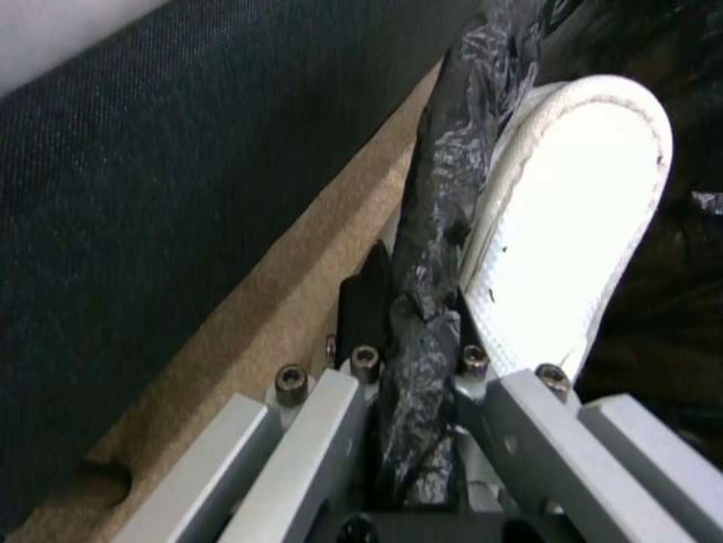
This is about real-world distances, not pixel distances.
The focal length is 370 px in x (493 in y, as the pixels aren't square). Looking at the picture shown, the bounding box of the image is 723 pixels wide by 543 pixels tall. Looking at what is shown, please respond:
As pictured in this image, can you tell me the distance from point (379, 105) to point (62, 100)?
0.19 m

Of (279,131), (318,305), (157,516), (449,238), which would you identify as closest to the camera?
(157,516)

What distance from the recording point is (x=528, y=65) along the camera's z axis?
12.3 cm

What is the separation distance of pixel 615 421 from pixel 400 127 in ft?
1.69

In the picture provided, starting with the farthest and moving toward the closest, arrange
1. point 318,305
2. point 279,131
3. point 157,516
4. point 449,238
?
point 318,305 > point 279,131 > point 449,238 > point 157,516

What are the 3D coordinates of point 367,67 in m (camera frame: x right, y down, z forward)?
(0.004, -0.084, 0.203)

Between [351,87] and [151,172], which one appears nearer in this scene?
[151,172]

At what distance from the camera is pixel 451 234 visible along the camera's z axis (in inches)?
4.04

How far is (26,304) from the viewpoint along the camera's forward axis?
10.7cm

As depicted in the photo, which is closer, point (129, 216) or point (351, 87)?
point (129, 216)

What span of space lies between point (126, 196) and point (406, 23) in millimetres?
169

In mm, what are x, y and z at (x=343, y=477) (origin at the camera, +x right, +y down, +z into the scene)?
(-4, 34, 80)

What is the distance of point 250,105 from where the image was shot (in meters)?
0.14

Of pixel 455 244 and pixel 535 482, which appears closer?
pixel 535 482

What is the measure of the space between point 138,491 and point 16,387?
9.44 inches

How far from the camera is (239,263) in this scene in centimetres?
19.9

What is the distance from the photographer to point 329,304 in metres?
0.41

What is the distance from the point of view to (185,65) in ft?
0.36

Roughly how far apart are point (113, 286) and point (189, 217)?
3.2 cm

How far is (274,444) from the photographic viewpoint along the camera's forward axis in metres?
0.08

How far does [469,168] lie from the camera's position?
106 millimetres

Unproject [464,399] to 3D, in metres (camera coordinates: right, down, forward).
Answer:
(0.026, 0.024, 0.092)

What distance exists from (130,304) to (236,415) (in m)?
0.09
